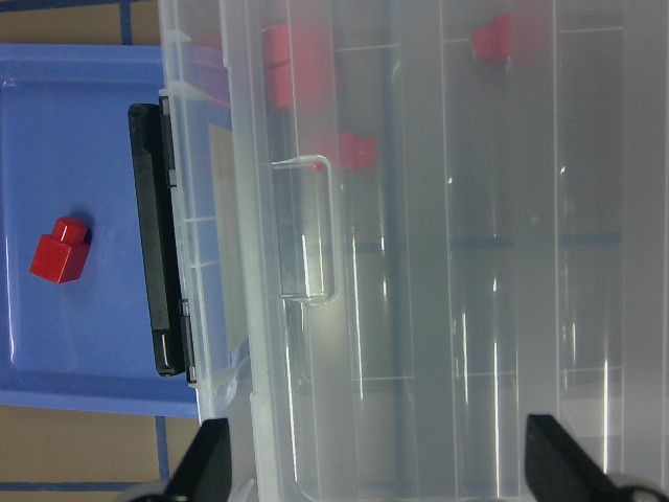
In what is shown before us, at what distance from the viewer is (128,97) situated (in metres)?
0.45

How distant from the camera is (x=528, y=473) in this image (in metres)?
0.14

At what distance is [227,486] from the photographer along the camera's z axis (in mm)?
143

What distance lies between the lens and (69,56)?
1.411ft

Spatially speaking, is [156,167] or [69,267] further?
[69,267]

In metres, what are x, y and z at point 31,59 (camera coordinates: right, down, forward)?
(-0.273, -0.173, 0.431)

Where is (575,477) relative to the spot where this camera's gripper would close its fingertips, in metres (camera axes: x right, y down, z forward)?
(0.043, -0.005, -0.047)

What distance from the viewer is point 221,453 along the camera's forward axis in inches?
5.32

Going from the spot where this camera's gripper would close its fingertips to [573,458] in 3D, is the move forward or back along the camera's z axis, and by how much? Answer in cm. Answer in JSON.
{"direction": "back", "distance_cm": 4.2}

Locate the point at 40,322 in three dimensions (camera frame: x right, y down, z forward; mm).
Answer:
(-294, 69, 479)

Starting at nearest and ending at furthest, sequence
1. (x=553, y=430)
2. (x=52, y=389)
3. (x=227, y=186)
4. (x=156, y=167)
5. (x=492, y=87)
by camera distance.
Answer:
(x=553, y=430), (x=156, y=167), (x=227, y=186), (x=492, y=87), (x=52, y=389)

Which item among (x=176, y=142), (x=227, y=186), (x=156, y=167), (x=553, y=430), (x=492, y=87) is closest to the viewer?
(x=553, y=430)

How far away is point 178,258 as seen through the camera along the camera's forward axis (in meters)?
0.30

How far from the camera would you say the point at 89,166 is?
1.507 feet

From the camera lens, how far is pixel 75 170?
461mm

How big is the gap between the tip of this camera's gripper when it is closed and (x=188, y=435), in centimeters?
38.2

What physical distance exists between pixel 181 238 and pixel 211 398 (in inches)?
3.93

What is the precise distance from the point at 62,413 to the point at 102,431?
0.04 m

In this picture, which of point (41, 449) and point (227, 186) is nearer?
point (227, 186)

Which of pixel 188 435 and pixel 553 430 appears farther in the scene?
pixel 188 435

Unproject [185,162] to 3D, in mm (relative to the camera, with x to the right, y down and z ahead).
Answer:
(-90, -53, 287)

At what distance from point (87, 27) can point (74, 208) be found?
0.550 feet

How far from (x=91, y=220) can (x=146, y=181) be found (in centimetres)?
19.5

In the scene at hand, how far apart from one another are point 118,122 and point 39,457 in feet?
1.15

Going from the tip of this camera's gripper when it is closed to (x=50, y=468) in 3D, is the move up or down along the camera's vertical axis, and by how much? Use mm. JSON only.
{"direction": "down", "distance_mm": 164}

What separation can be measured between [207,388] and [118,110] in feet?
0.96

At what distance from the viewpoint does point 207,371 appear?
297 millimetres
